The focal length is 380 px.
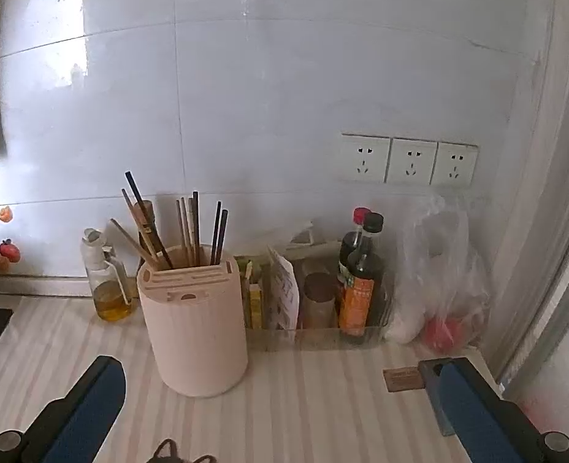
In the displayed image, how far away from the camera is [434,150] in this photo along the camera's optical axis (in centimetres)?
58.3

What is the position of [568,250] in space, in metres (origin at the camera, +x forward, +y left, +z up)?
(0.487, -0.461, -0.025)

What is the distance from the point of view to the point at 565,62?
412 millimetres

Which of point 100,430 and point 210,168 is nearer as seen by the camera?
point 100,430

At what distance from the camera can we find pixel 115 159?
0.566m

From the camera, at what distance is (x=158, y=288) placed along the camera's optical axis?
1.483ft

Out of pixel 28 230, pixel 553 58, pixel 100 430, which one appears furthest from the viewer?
pixel 28 230

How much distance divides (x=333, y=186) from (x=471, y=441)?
547mm

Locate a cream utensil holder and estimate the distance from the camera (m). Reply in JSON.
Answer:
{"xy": [195, 326], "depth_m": 0.446}

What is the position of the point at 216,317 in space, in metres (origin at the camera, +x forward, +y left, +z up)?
(0.457, 0.085, -0.107)

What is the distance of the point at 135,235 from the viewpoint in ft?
2.115

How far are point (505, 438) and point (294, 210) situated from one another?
1.877 ft

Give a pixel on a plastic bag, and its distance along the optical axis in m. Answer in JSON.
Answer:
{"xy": [444, 283], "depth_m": 0.550}

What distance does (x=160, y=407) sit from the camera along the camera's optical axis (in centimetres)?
50.0

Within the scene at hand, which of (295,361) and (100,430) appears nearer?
(100,430)

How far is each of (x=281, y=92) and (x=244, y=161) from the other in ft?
0.406

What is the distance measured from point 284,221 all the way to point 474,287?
13.72 inches

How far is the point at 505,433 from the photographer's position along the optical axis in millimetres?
68

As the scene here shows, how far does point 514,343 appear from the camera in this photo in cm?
60.8
